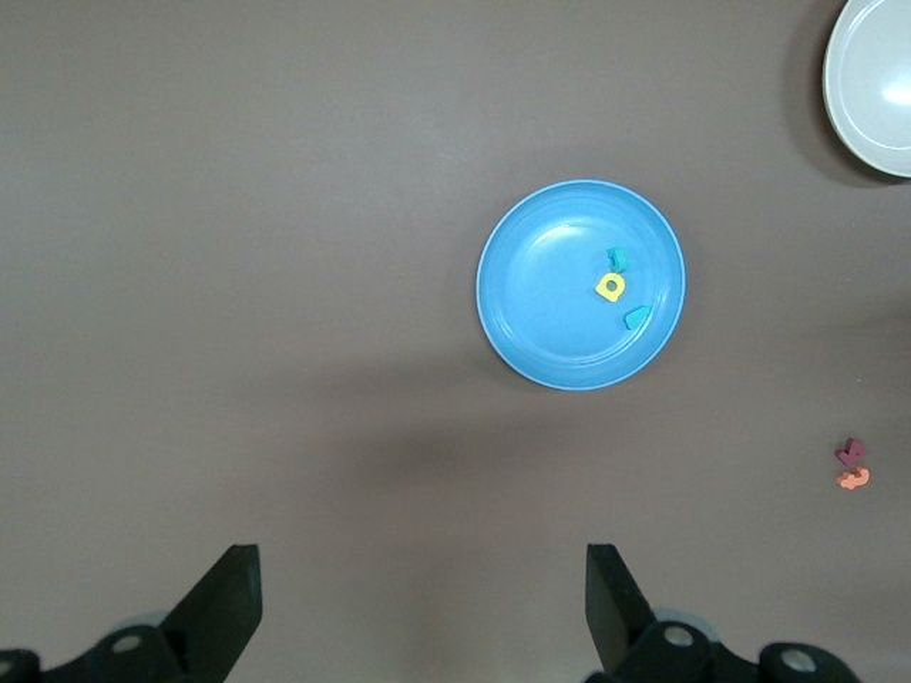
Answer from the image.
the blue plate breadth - 7.7 inches
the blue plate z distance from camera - 21.3 inches
